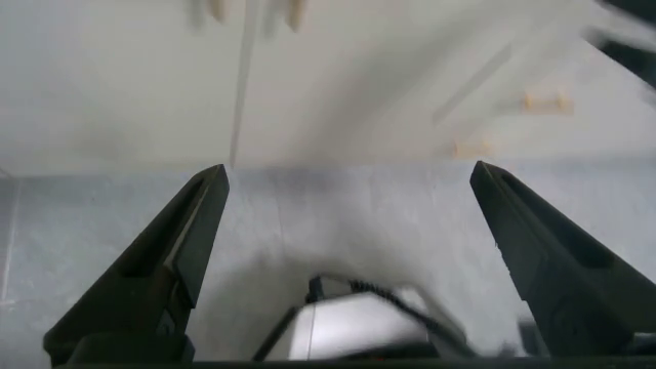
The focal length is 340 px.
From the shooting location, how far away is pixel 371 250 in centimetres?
91.6

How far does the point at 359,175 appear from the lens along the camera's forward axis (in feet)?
3.18

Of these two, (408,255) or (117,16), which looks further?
(408,255)

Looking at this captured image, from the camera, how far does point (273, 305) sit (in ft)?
2.61

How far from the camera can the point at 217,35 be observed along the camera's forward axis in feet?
1.25

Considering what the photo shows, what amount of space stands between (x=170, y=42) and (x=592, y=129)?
124.1cm

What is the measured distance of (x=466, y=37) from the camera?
48.3cm

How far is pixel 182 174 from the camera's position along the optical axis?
31.38 inches

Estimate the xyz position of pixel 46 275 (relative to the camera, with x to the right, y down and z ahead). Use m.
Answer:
(-0.569, 0.176, 0.663)

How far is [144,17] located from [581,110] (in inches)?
40.12

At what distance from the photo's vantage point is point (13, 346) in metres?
0.62

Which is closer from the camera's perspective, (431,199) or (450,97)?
(450,97)

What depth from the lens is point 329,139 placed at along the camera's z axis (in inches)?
28.13

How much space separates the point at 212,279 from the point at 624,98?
1.14m

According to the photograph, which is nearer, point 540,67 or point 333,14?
point 333,14

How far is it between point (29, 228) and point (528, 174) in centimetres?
145.9

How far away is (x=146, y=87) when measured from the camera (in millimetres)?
437

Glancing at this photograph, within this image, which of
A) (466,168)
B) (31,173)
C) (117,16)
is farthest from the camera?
(466,168)

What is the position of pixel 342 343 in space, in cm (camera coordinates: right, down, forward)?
(2.8, 27.3, 58.1)

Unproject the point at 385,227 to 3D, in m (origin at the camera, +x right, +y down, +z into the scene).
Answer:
(0.168, 0.110, 0.952)

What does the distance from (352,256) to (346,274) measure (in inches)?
1.88

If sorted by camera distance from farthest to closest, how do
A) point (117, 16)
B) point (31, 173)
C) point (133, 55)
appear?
point (31, 173)
point (133, 55)
point (117, 16)

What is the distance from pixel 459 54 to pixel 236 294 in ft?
2.21
